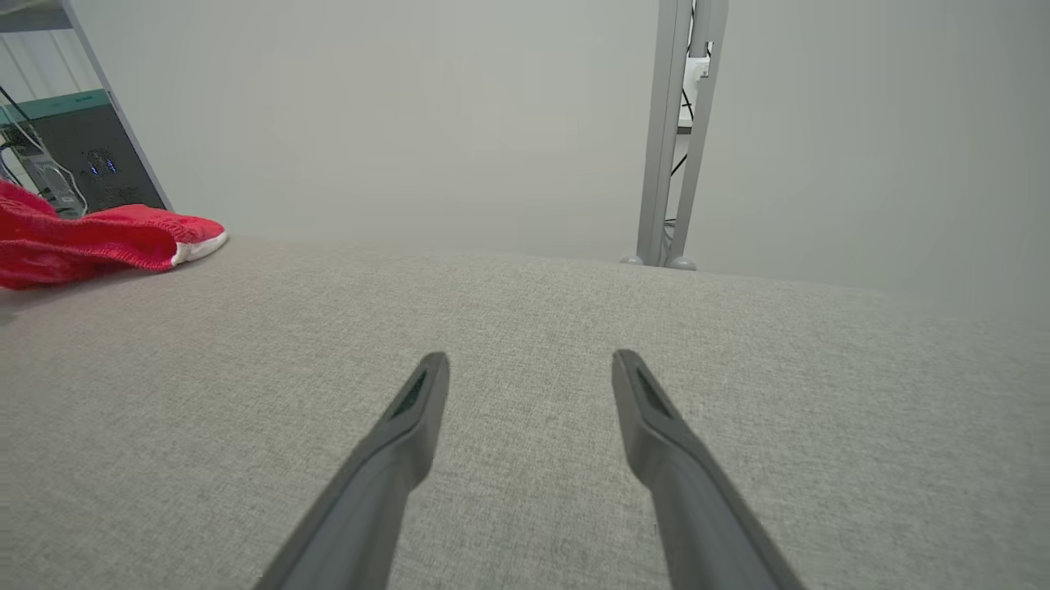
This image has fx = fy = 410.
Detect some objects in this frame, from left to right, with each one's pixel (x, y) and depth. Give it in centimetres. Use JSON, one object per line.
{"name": "gray metal post", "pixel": [673, 20], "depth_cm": 44.6}
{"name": "white power adapter", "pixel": [697, 69], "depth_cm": 46.8}
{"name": "gray metal post", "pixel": [702, 108], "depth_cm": 48.8}

